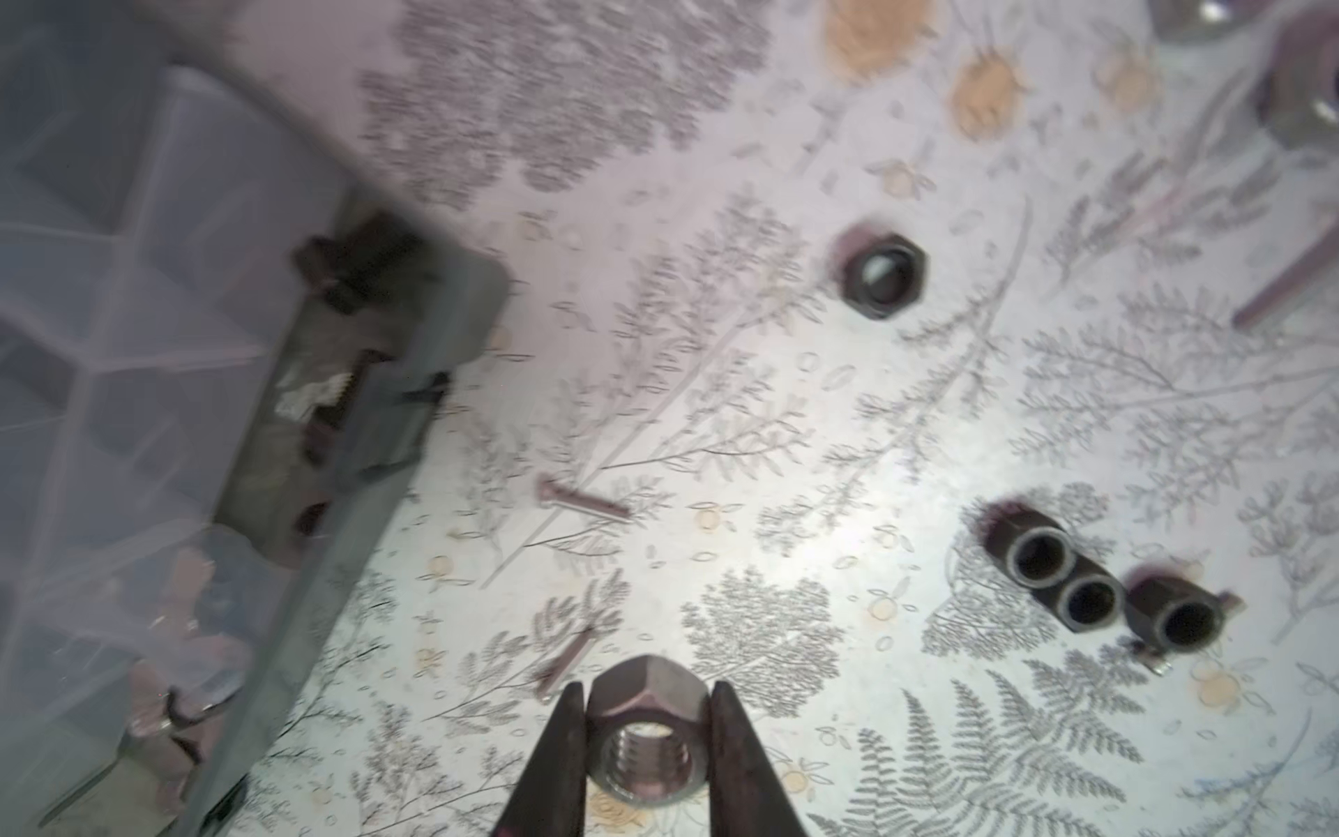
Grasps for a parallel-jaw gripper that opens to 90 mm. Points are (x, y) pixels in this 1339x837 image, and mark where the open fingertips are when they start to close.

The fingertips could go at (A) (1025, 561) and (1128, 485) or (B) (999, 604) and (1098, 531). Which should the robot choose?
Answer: B

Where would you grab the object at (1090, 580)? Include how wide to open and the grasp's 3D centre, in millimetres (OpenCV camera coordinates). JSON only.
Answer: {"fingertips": [[994, 611], [1101, 518]], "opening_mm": 43, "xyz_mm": [131, 42, 156]}

